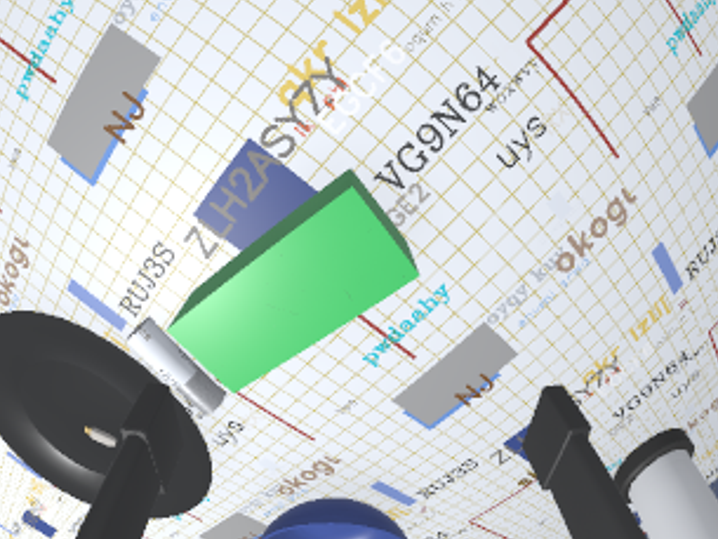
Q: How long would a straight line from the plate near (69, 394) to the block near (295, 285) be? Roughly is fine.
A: The distance is about 9 inches.
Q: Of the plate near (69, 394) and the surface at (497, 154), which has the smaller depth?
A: The nearer one is the surface at (497, 154).
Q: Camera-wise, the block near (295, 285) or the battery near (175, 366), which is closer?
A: The closer one is the block.
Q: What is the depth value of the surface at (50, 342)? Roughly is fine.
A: The depth is 9 inches.
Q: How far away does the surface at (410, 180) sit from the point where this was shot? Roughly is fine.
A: About 8 inches.
